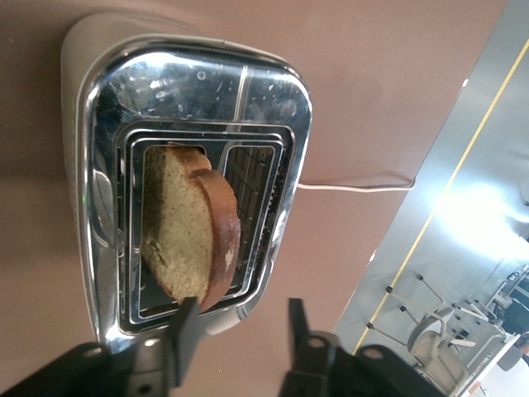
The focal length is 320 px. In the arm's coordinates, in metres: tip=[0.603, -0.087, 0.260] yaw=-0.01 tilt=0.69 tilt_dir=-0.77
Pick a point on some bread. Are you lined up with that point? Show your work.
Bread: at (188, 227)
Where the gripper would land if it went straight down: (219, 277)
Offset right in the image ≈ -0.006 m
Offset up in the image ≈ 0.022 m
Image right, in the arm's axes = (cos(yaw), sin(yaw)) = (cos(-0.01), sin(-0.01)) = (1.000, -0.010)
Image up, in the arm's axes = (-sin(yaw), cos(yaw)) = (0.010, 1.000)
Move = offset right × image right + offset up × image up = -0.006 × (1.000, -0.010) + 0.022 × (0.010, 1.000) = (-0.006, 0.022) m
New position = tip + move = (0.603, -0.087) + (-0.006, 0.022) = (0.597, -0.065) m
Distance to move = √((-0.006)² + 0.022²) = 0.023 m
Lined up (within 0.02 m)? 0.023 ≥ 0.02, so no
